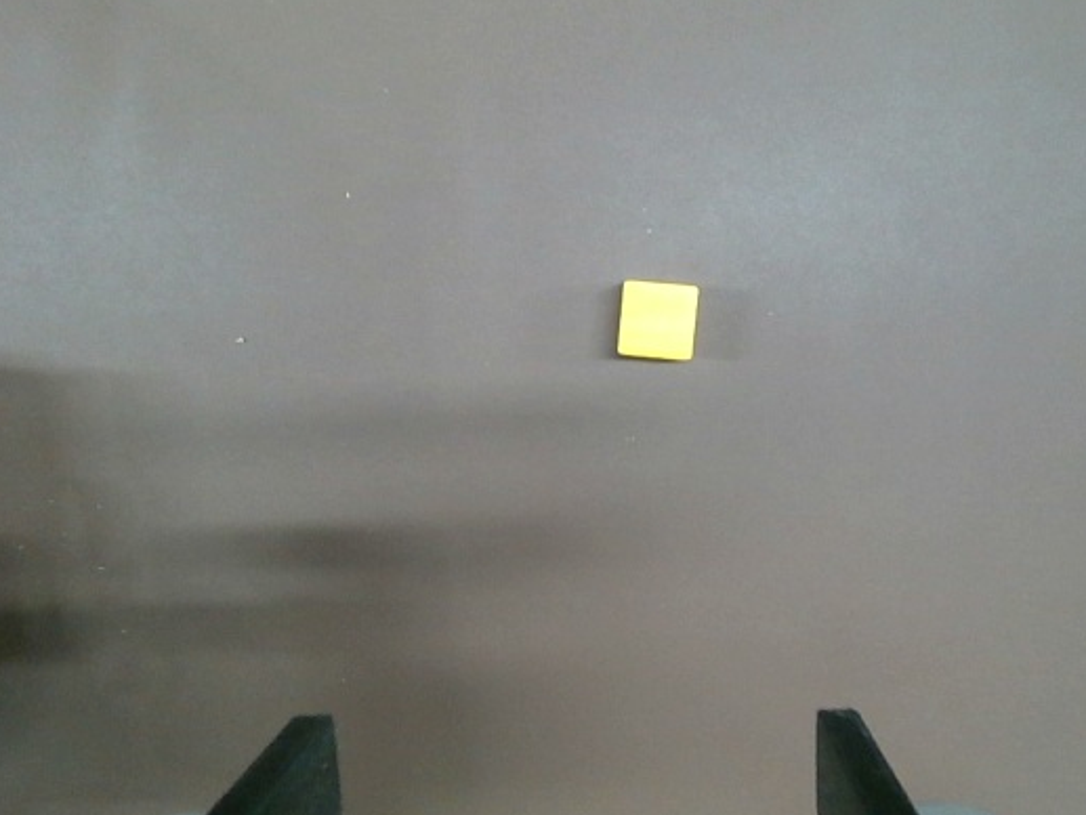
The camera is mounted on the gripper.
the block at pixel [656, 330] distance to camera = 21 inches
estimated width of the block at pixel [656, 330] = 2 inches
